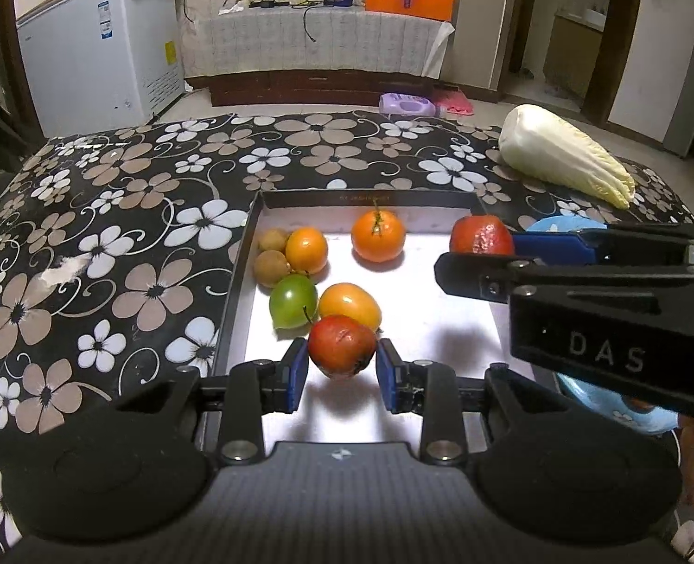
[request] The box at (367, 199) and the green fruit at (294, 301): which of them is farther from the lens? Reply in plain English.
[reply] Comparing how far the box at (367, 199) and the green fruit at (294, 301) are from the camera, the farther is the box.
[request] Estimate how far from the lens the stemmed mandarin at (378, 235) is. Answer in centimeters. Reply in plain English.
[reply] The stemmed mandarin at (378, 235) appears at a camera distance of 23.8 centimeters.
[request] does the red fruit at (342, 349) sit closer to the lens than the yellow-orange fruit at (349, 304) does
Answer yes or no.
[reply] Yes
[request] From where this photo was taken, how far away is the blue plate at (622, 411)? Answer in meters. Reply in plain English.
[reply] The range from the camera to the blue plate at (622, 411) is 0.170 meters.
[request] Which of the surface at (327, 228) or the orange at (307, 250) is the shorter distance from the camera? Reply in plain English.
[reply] Comparing how far the surface at (327, 228) and the orange at (307, 250) are from the camera, the nearer is the orange at (307, 250).
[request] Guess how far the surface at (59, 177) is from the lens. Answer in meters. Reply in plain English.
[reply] Along the camera's viewing axis, the surface at (59, 177) is 0.347 meters out.
